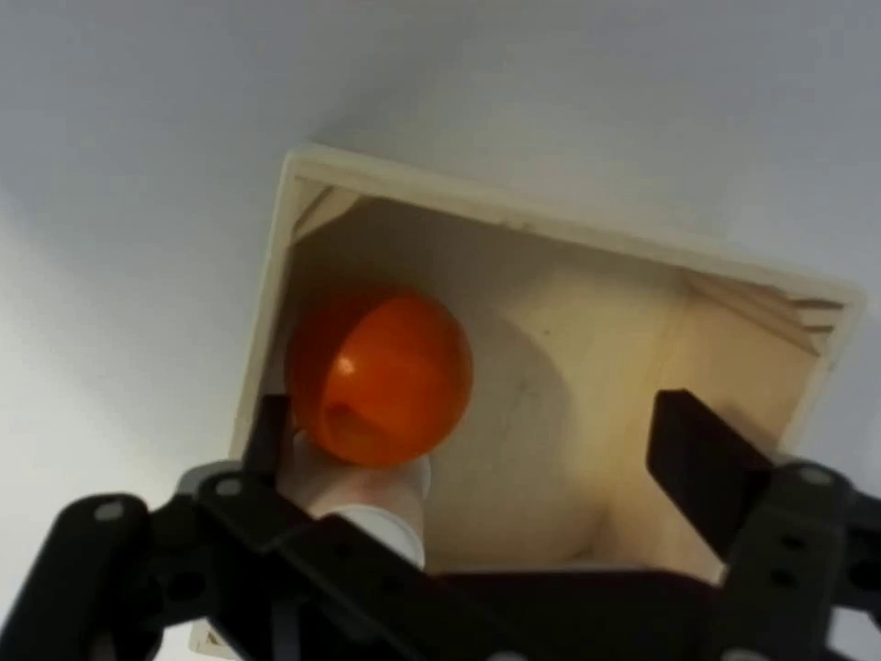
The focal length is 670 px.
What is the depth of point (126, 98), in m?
0.19
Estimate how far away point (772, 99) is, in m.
0.19
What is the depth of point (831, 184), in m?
0.20
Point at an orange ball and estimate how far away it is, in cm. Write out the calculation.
Location: (391, 380)
Opposite edges: (286, 376), (472, 376)
Size in pixels = 472 − 286 = 186 px
Real size ≈ 4.8 cm
Depth = focal length × real size / size in pixels = 670 × 4.8 / 186 = 17.3 cm
